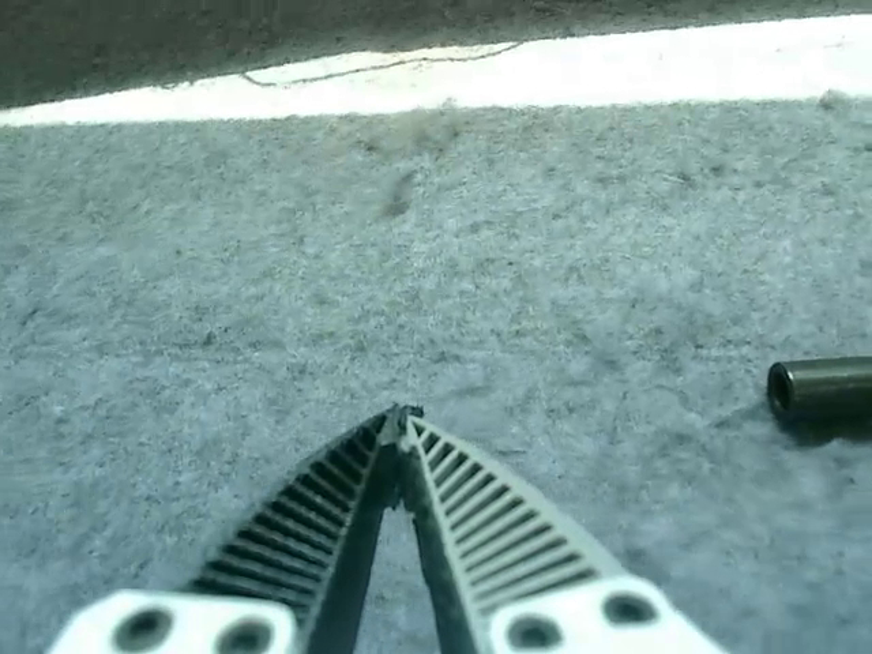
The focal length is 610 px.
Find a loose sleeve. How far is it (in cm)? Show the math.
Pixel: (820, 388)
Edge pixels: (817, 358), (822, 426)
Size in the image = √((822 - 817)² + (426 - 358)²) = 68 px
Actual size ≈ 2.1 cm
Distance = focal length · actual size / size in the image = 610 · 2.1 / 68 = 18.8 cm
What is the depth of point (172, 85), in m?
0.36
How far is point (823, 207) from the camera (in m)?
0.23
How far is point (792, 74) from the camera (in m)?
0.28
